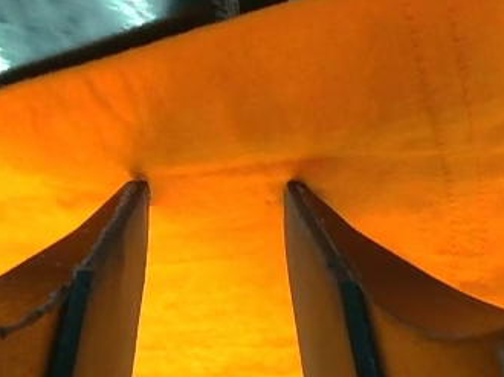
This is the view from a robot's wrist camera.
the orange cloth at (437, 96) L-R distance from jaws - Right by 4.7 centimeters
